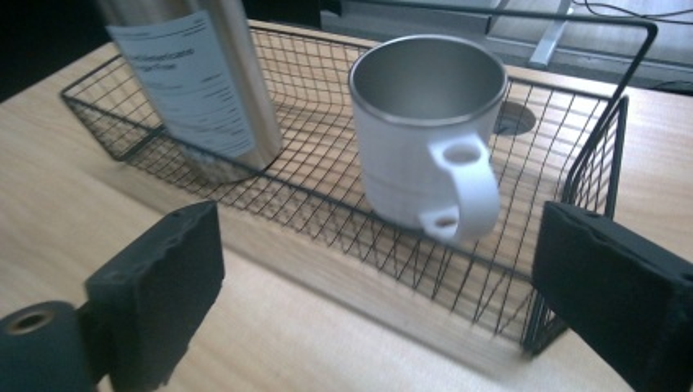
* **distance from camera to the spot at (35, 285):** 10.3 in
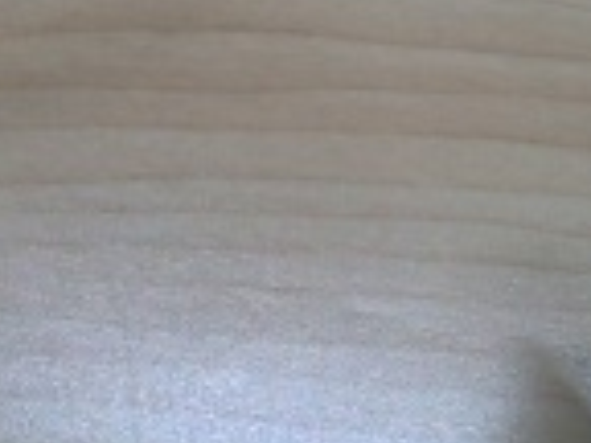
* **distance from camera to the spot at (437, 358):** 4.4 in
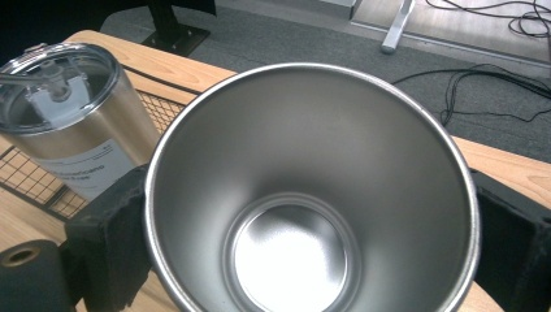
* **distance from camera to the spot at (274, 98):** 3.7 in
